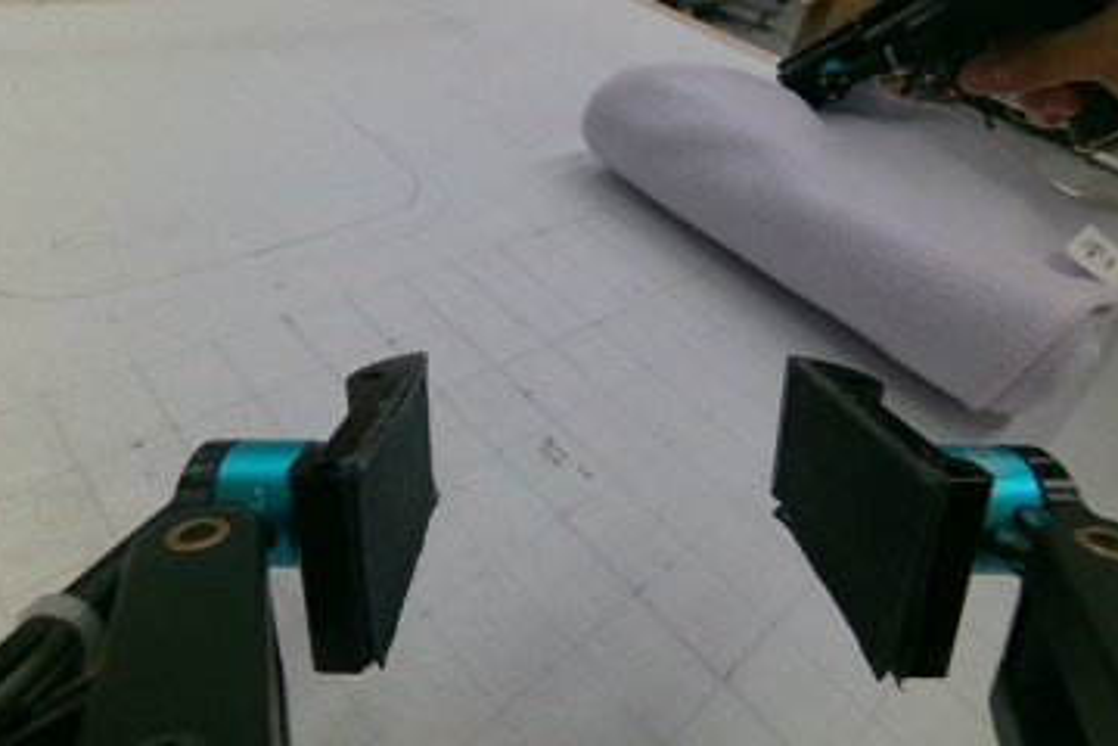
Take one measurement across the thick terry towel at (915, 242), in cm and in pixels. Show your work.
Real size ~ 18.6 cm
Endpoints: (589, 114), (1109, 319)
Size in pixels = sqrt((1109 - 589)**2 + (319 - 114)**2) = 559 px
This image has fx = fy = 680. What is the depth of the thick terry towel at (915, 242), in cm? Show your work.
Depth = focal length * real size / size in pixels = 680 * 18.6 / 559 = 22.6 cm
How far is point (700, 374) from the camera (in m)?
0.206
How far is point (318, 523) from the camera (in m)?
0.071
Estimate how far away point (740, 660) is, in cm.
14.0
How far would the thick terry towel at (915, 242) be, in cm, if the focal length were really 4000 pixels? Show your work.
Depth = focal length * real size / size in pixels = 4000 * 18.6 / 559 = 133.1 cm
